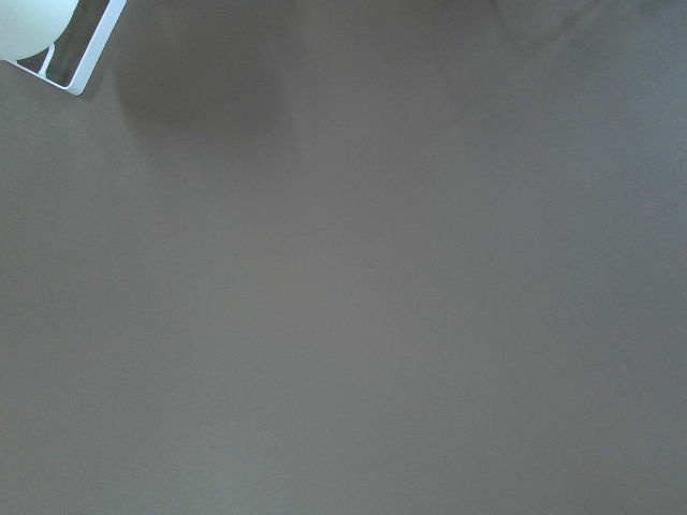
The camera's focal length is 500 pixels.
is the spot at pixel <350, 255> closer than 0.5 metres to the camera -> Yep
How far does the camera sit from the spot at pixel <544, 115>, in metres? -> The depth is 0.338 metres.
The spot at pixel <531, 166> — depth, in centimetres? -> The spot at pixel <531, 166> sits about 33.9 centimetres away.
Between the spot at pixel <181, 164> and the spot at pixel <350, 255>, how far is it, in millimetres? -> Around 139 millimetres, point to point.
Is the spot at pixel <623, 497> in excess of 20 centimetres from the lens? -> Yep
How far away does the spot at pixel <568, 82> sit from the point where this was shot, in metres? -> About 0.336 metres from the camera.
